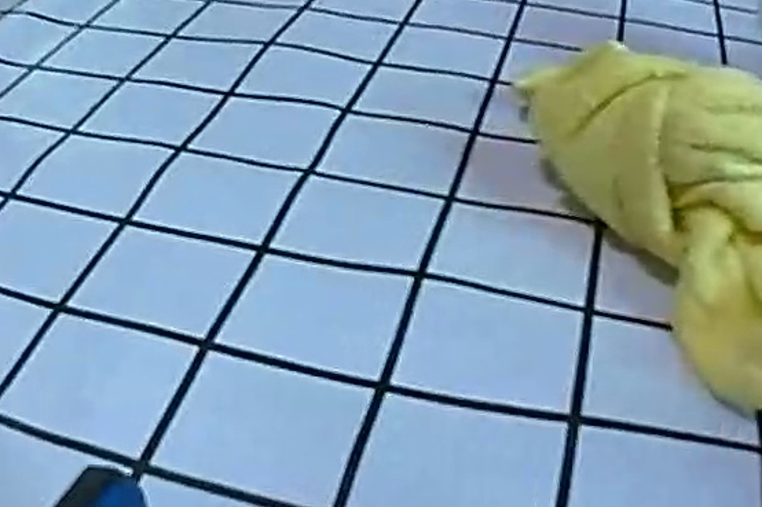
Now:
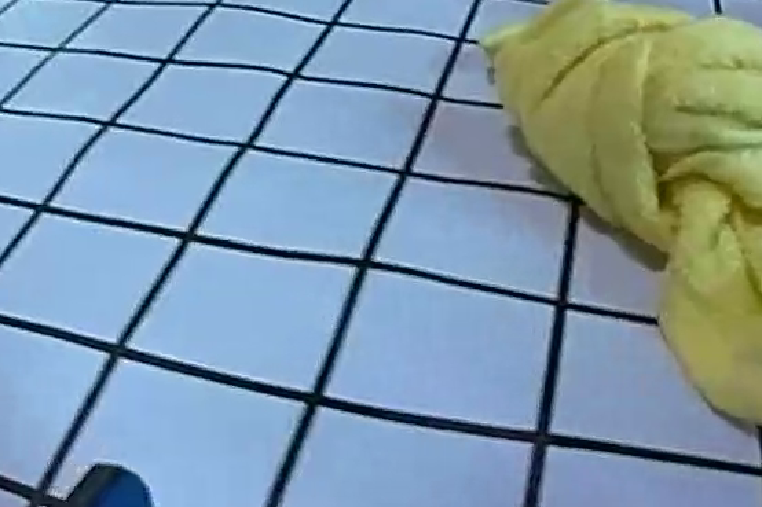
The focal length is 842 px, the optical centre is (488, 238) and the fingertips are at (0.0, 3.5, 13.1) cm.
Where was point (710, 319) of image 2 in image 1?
[715, 323]
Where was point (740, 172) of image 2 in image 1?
[742, 200]
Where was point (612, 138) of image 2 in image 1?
[633, 170]
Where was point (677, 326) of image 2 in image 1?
[687, 329]
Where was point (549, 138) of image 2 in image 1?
[577, 169]
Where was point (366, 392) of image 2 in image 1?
[425, 380]
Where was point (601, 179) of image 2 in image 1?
[623, 205]
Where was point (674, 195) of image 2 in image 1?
[685, 219]
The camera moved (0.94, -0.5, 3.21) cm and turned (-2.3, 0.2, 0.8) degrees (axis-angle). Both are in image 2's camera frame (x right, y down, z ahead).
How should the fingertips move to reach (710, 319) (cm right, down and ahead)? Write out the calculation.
Match in image 1: (715, 323)
Lens distortion: small
With the camera's turn undone = (715, 323) rotated by (2.3, -0.2, -0.8) degrees = (712, 286)
Shift in y = 286 - 319 = -33 px
Pixels from centre = 286 - 238 = 48 px
Depth = (focal length * move down - pixels from centre * move ahead) / shift = (842 * (-0.5) - 48 * 3.21) / (-33) = (-421 - 154.08) / (-33) = -575.08 / (-33) = 17.4 cm
Right of the camera = (x - centre x) * depth / focal length = (710 - 488) * 17.4 / 842 = 4.6 cm
Down from the camera = (y - centre y) * depth / focal length = (319 - 238) * 17.4 / 842 = 1.7 cm
From the fingertips = (right, down, depth) - fingertips = (4.6, 1.7, 17.4) - (0.0, 3.5, 13.1) = (4.6, -1.8, 4.3) cm
Between the fingers? no
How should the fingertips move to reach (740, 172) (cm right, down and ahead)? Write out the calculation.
Match in image 1: (742, 200)
Lens distortion: small
With the camera's turn undone = (742, 200) rotated by (2.3, -0.2, -0.8) degrees = (739, 163)
Shift in y = 163 - 172 = -9 px, too small to triangulate
Estimated depth ≈ 17.3 cm
Right of the camera ≈ 5.4 cm
Down from the camera ≈ -1.4 cm
From the fingertips = (right, down, depth) - fingertips = (5.4, -1.4, 17.3) - (0.0, 3.5, 13.1) = (5.4, -4.9, 4.2) cm
Between the fingers? no
